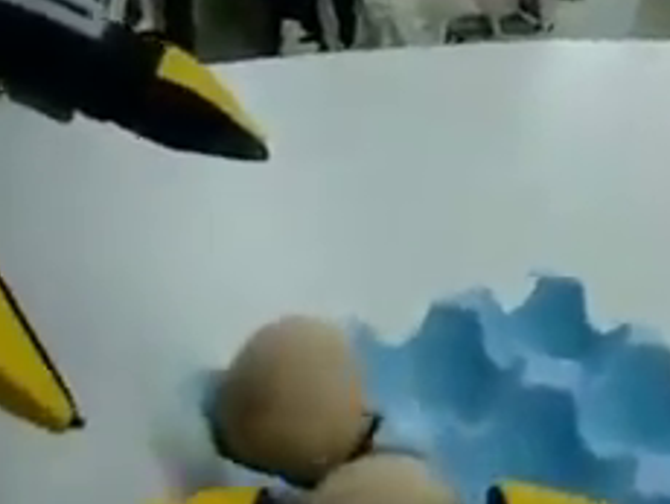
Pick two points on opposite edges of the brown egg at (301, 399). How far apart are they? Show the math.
True size ≈ 3.9 cm
Edge pixels: (229, 373), (372, 425)
Size in the image = √((372 − 229)² + (425 − 373)²) = 152 px
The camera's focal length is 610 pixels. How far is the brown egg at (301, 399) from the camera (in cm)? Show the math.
Distance = focal length × true size ÷ size in the image = 610 × 3.9 ÷ 152 = 15.7 cm
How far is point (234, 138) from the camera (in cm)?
20.2
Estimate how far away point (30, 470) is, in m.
0.159
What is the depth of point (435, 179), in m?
0.367
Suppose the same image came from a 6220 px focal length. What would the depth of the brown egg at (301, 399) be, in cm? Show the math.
Distance = focal length × true size ÷ size in the image = 6220 × 3.9 ÷ 152 = 159.6 cm
